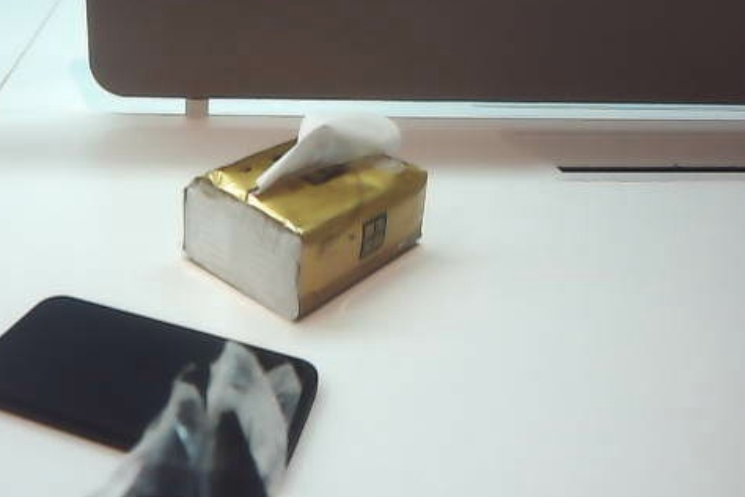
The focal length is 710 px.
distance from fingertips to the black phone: 0.278 m
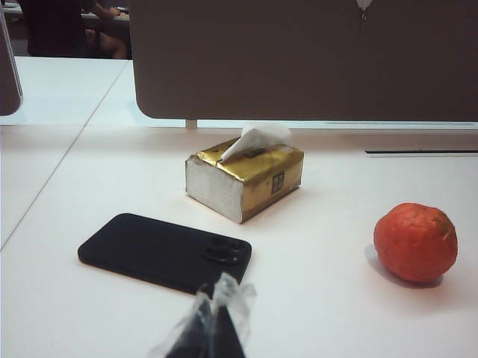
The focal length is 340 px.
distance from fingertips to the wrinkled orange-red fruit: 0.269 m
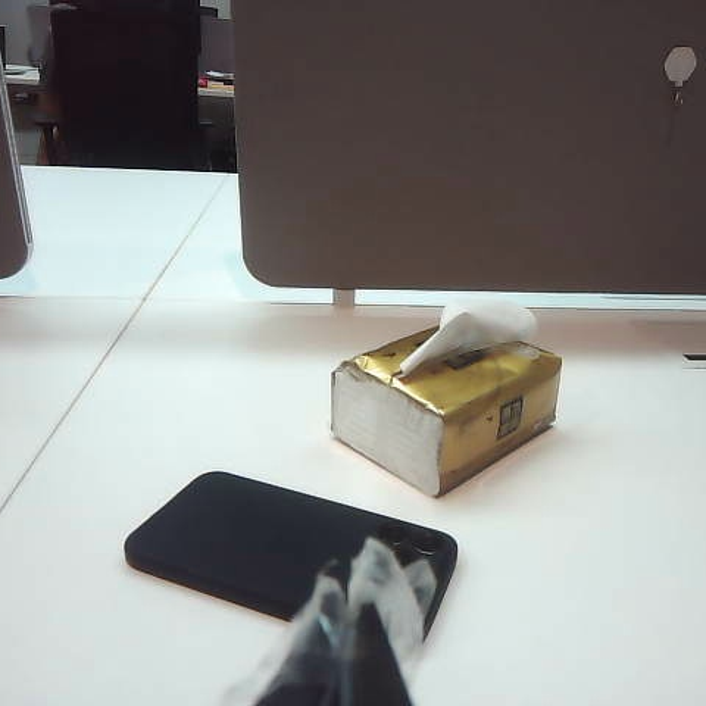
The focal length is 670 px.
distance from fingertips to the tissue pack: 0.298 m
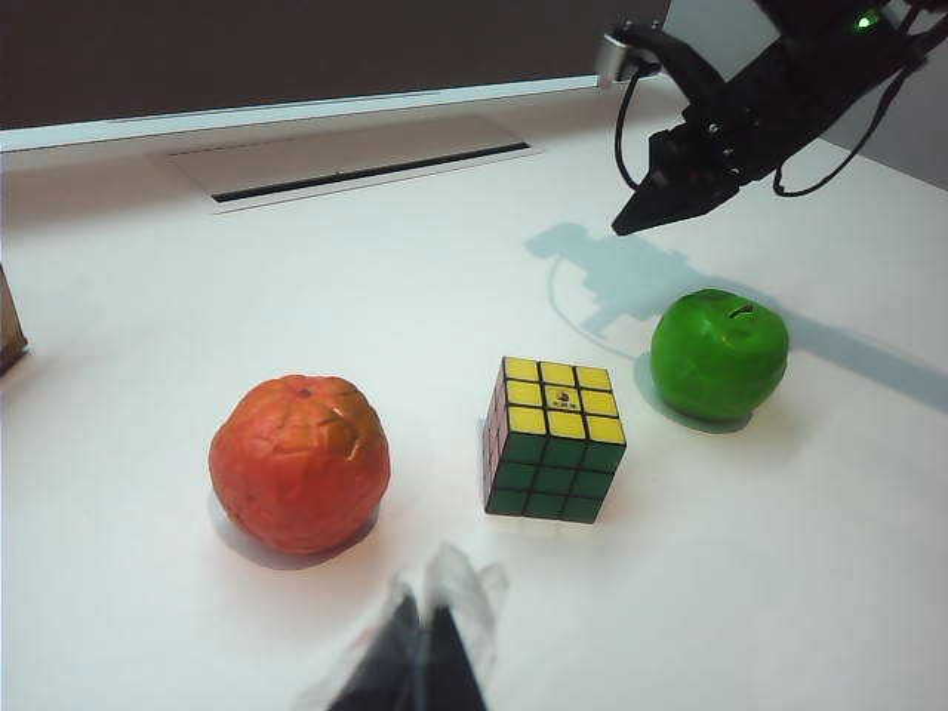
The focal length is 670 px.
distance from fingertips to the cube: 0.217 m
